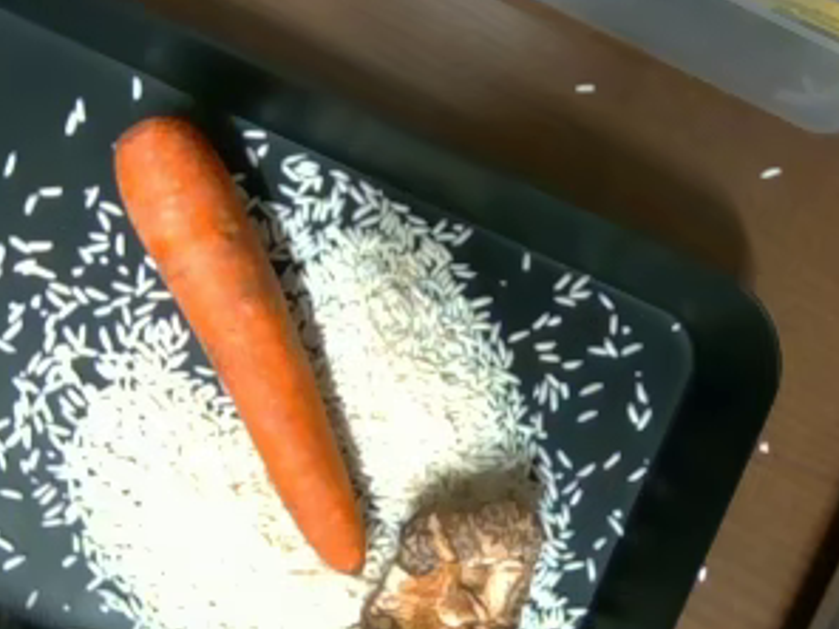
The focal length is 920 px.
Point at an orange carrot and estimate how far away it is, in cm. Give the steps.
Position in the image: (182, 194)
Endpoints: (139, 123), (364, 539)
Span in the image = sqrt((364 - 139)^2 + (539 - 123)^2) = 473 px
Actual span ≈ 12.8 cm
Depth = focal length * actual span / span in the image = 920 * 12.8 / 473 = 24.9 cm
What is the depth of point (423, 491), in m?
0.27
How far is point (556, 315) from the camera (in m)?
0.28
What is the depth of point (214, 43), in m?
0.24
